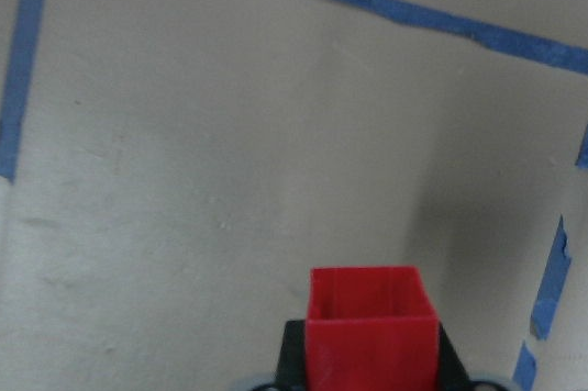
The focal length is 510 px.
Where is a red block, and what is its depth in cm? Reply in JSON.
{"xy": [373, 322], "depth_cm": 12.1}
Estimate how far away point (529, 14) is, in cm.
20.8
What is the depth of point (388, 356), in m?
0.12
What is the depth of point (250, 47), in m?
0.21
